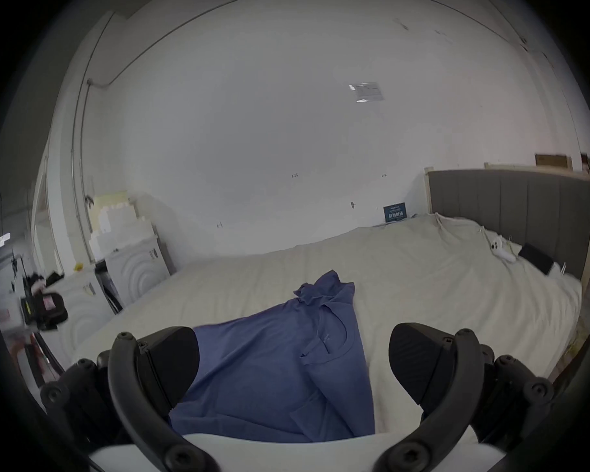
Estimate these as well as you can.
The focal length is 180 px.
1. In terms of distance from the camera, does the blue short-sleeved shirt located at (281, 369) exceed the cream bed sheet located at (423, 285)? Answer yes or no.
no
2. In terms of distance from the camera, does the spot at (385, 192) exceed the spot at (442, 320)? Answer yes or no.
yes
3. In terms of distance from the camera, does the spot at (205, 334) exceed the spot at (421, 95)? Answer yes or no.
no
4. Range to the spot at (311, 209)? (in centimetres) Tell me briefly.
125.9 centimetres from the camera.
